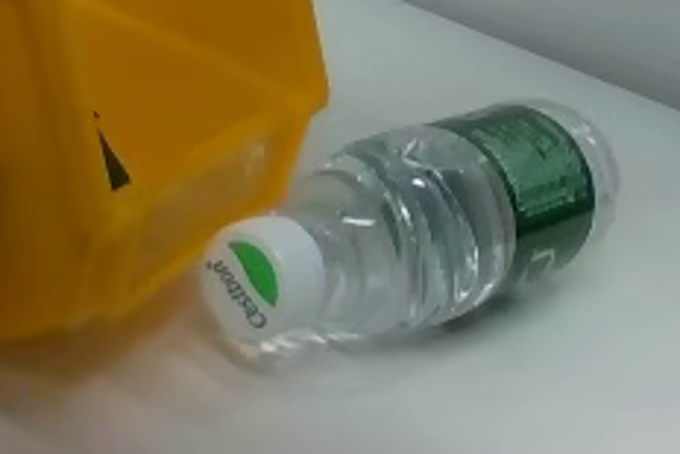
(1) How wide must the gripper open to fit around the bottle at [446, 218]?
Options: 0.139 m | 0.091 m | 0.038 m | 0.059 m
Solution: 0.059 m
